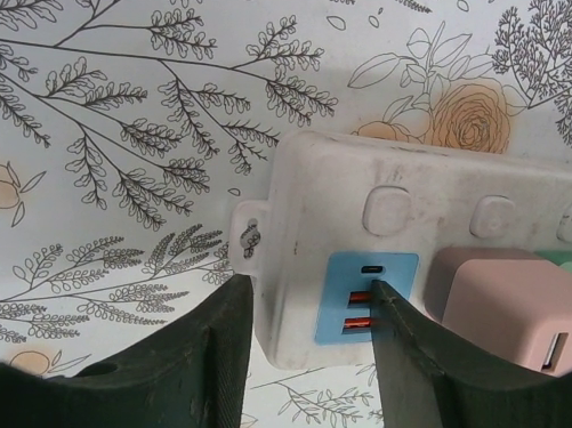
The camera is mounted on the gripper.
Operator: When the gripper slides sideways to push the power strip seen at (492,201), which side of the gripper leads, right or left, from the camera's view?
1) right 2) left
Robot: 1)
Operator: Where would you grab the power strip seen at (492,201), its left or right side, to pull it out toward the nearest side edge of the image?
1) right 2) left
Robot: 1)
